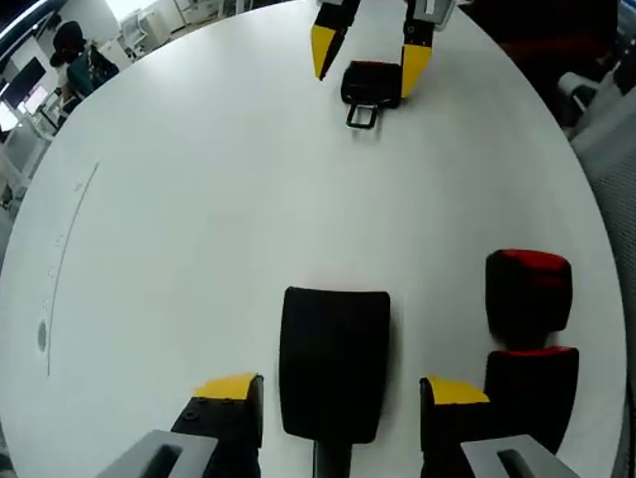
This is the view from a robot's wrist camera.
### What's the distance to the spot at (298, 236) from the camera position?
16.9 cm.

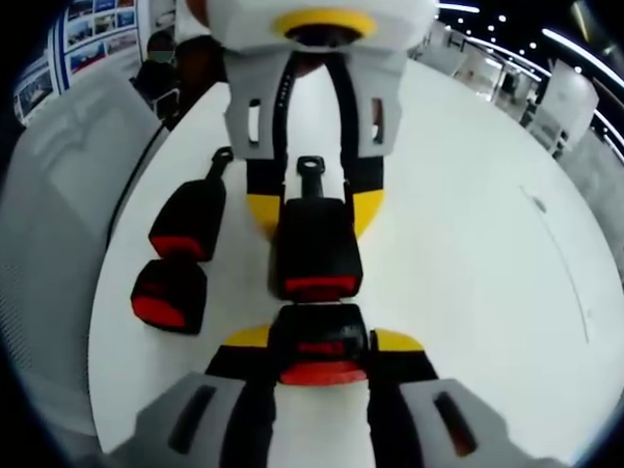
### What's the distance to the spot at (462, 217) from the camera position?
19.2 cm.

